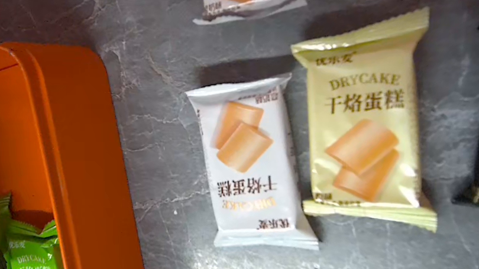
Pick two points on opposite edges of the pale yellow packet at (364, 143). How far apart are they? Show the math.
True size ≈ 7.6 cm
Edge pixels: (360, 29), (367, 216)
Apparent size = √((367 - 360)² + (216 - 29)²) = 187 px
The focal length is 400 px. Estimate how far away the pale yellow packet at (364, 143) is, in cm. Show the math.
Depth = focal length · true size / apparent size = 400 · 7.6 / 187 = 16.3 cm
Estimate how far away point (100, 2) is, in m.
0.242
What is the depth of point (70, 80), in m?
0.215
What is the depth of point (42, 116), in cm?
19.5
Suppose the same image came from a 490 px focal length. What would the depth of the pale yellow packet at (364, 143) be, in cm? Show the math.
Depth = focal length · true size / apparent size = 490 · 7.6 / 187 = 19.9 cm
